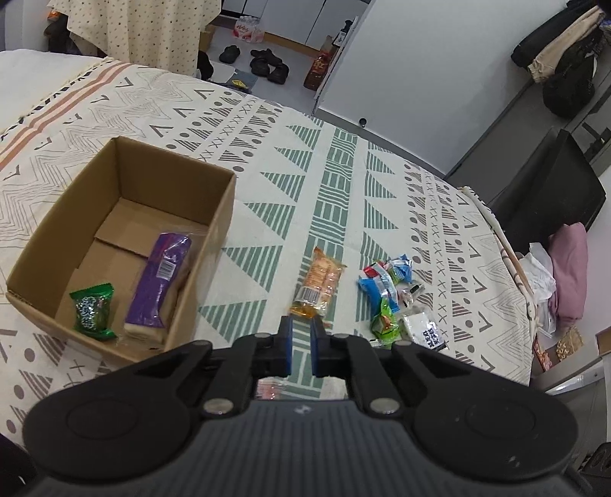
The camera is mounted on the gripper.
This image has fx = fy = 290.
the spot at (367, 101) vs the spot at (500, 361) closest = spot at (500, 361)
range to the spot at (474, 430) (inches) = 1.8
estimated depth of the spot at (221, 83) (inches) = 52.0
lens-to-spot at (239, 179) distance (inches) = 15.9
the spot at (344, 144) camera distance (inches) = 22.1
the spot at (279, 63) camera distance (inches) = 60.7
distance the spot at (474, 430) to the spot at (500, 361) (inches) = 19.1
